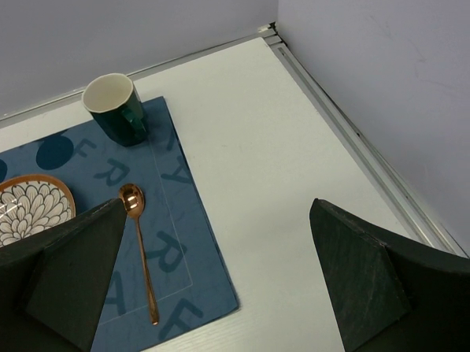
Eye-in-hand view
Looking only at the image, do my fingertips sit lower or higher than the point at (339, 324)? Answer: higher
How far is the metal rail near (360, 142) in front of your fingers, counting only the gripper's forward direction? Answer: about 28.5 centimeters
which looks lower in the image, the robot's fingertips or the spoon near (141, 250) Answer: the spoon near (141, 250)
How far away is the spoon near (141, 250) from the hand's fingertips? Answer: about 33.4 centimeters
